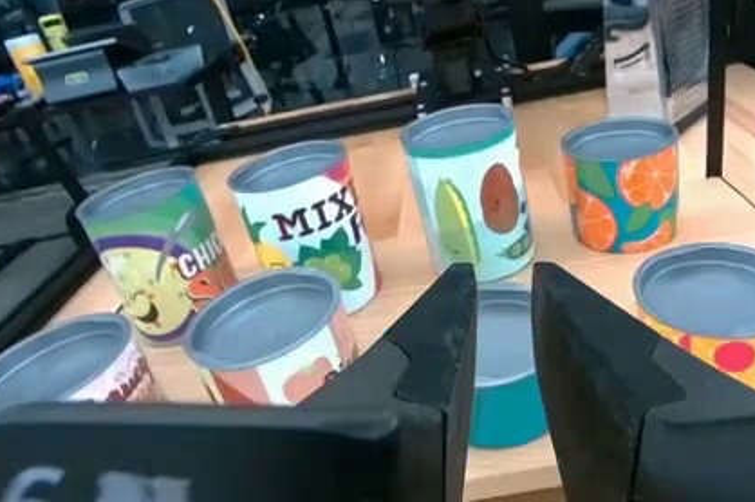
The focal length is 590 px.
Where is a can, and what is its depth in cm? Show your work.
Pixel: (459, 143)
Edges: (420, 207), (523, 181)
Size in pixels = √((523 - 420)² + (207 - 181)²) = 106 px
Actual size ≈ 5.7 cm
Distance from the camera = focal length · actual size / size in pixels = 590 · 5.7 / 106 = 31.7 cm
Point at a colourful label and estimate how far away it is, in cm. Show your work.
Pixel: (624, 192)
Edges: (571, 208), (678, 197)
Size in pixels = √((678 - 571)² + (208 - 197)²) = 108 px
Actual size ≈ 5.9 cm
Distance from the camera = focal length · actual size / size in pixels = 590 · 5.9 / 108 = 32.2 cm
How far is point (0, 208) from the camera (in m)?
3.502
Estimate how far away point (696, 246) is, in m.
0.263
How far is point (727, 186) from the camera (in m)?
0.373
